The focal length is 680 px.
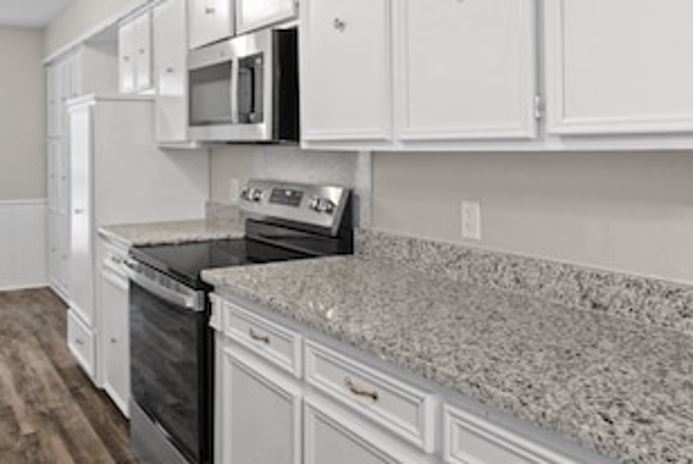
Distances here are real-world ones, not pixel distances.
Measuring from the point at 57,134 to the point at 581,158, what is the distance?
17.3 ft

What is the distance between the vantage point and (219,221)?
3788 millimetres

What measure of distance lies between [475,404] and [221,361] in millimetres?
1145

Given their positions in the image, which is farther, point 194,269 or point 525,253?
point 194,269

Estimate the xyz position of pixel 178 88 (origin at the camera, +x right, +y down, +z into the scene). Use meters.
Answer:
(-0.87, -0.74, 3.38)

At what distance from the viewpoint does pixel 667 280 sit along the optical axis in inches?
68.0

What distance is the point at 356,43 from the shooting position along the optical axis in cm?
211

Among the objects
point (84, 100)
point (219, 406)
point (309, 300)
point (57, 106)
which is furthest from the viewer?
point (57, 106)

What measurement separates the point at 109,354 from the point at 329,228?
162 centimetres

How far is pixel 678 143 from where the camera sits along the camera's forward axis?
1.35m

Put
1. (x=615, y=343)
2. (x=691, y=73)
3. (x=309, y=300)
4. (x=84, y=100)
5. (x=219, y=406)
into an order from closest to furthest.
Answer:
(x=691, y=73), (x=615, y=343), (x=309, y=300), (x=219, y=406), (x=84, y=100)

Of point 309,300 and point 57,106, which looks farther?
point 57,106

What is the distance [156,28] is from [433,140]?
234cm

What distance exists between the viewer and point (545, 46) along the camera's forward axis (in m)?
1.55

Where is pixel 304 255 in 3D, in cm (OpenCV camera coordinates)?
(-18, 9, 277)

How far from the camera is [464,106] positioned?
5.80 ft

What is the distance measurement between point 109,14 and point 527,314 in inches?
150

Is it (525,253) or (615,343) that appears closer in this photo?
(615,343)

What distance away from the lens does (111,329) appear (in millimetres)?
3555

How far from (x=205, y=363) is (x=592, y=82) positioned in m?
1.57

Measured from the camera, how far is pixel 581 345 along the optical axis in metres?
1.58

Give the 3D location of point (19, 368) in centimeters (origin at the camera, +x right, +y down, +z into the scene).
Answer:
(-204, 84, 416)

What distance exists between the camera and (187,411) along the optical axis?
8.19ft
